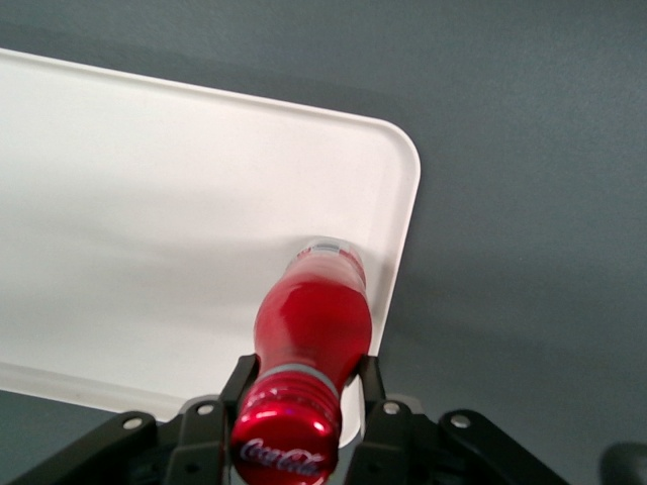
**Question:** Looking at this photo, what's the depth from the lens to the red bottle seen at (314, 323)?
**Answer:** 156 millimeters

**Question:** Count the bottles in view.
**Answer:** One bottle.

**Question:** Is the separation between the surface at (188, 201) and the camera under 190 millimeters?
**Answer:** no

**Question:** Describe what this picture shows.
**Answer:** A black gripper holds a red Coca-Cola bottle over the corner of a white tray on a dark grey surface.

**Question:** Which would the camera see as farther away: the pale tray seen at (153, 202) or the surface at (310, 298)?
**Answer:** the pale tray seen at (153, 202)

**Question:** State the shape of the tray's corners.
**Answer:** The visible corners are rounded.

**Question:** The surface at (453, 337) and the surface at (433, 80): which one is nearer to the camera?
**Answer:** the surface at (433, 80)

